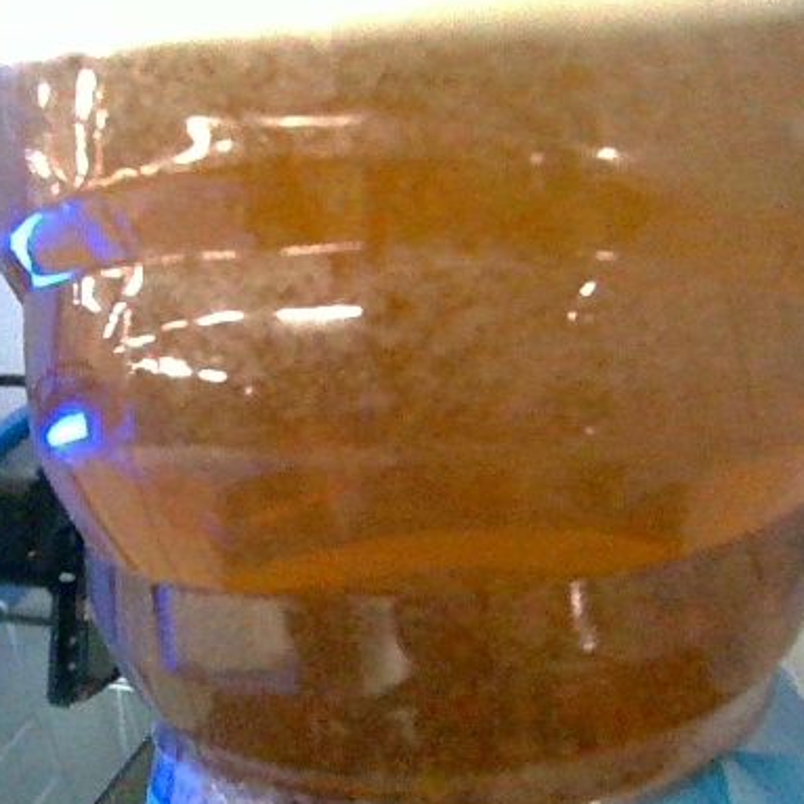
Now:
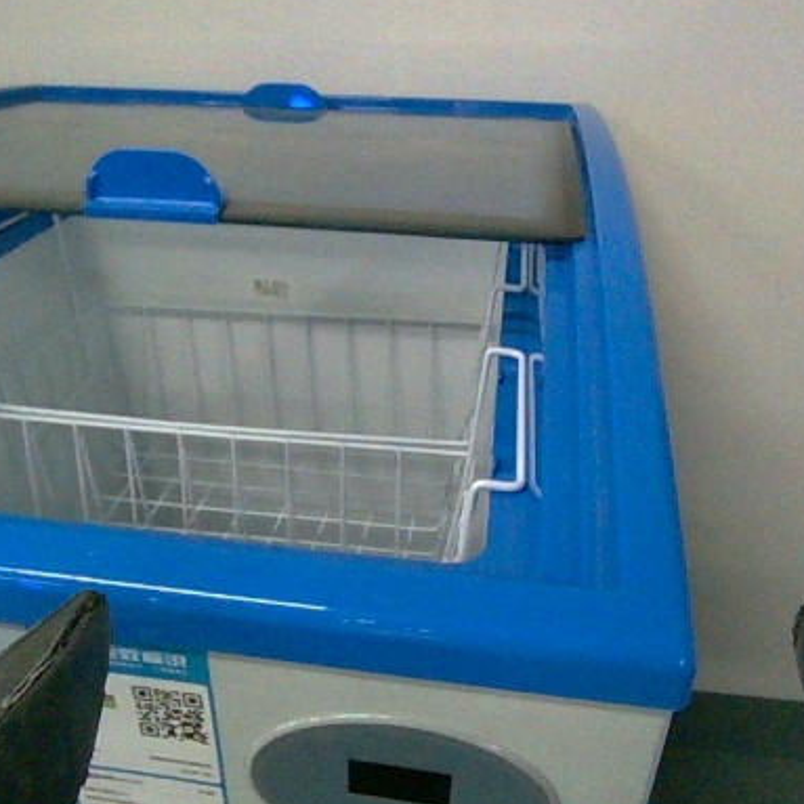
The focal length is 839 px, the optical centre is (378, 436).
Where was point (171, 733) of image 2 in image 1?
out of view
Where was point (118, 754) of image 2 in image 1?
out of view
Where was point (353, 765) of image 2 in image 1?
out of view
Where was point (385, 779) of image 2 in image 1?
out of view
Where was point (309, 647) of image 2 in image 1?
out of view
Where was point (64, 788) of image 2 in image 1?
on the gripper
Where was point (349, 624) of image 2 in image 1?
out of view
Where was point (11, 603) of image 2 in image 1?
out of view
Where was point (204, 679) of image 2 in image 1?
out of view
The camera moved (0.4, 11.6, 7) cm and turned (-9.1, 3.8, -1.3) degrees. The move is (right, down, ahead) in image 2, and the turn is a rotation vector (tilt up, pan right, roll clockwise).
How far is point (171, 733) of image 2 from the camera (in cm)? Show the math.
Match in image 1: out of view, so can't triangulate
Estimated depth ≈ 31.7 cm
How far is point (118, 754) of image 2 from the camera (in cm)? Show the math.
Match in image 1: out of view, so can't triangulate
Estimated depth ≈ 32.9 cm
